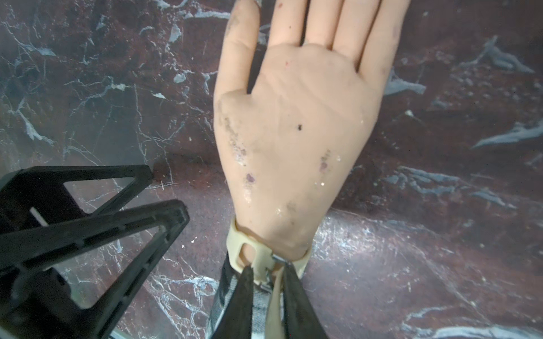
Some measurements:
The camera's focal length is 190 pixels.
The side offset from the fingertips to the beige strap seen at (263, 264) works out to 0.1 inches left.
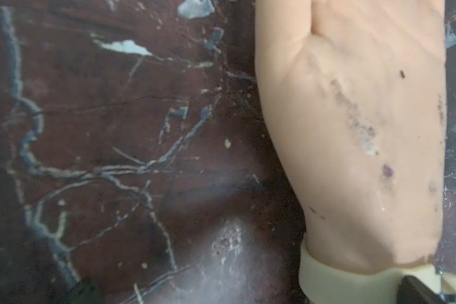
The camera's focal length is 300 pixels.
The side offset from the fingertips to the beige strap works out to 1.5 inches right.
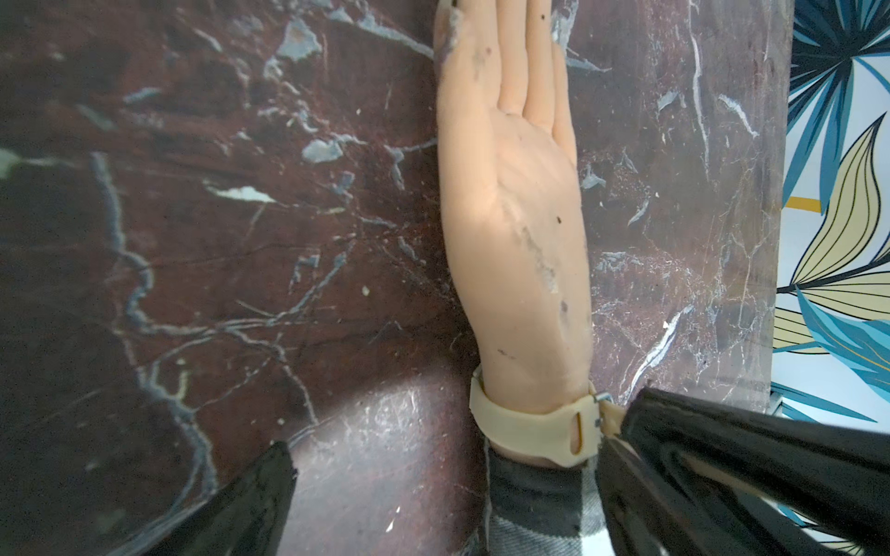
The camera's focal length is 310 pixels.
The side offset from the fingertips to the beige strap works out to 1.2 inches right.
